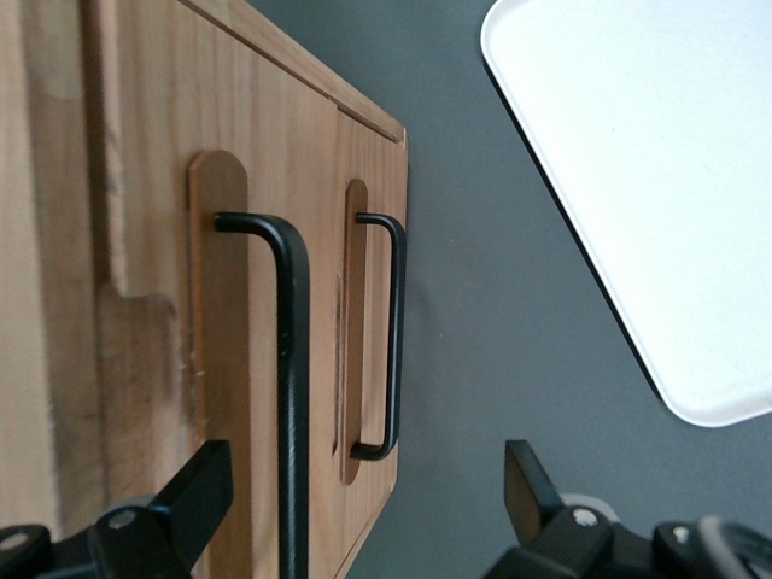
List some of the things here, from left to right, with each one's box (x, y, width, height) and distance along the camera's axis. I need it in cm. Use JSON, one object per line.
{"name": "wooden cabinet", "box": [0, 0, 407, 578], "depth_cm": 13.7}
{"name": "white tray", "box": [481, 0, 291, 426], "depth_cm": 36.1}

